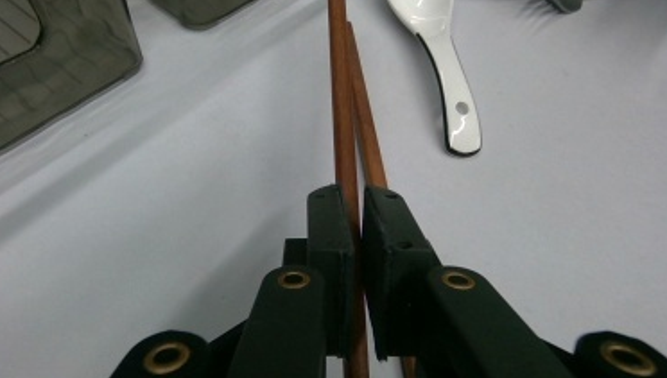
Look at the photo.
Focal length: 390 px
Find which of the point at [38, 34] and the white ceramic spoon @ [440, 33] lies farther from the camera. The white ceramic spoon @ [440, 33]
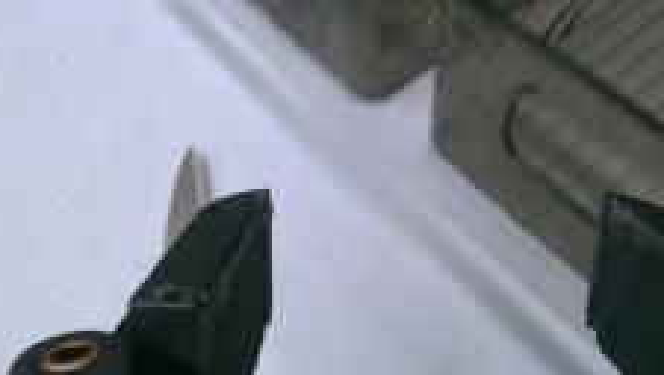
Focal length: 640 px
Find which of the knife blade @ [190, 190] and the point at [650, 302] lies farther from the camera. The knife blade @ [190, 190]
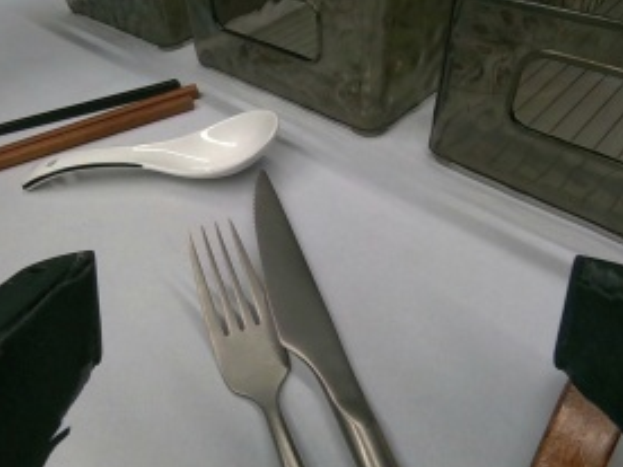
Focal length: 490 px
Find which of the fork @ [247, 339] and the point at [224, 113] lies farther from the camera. The point at [224, 113]
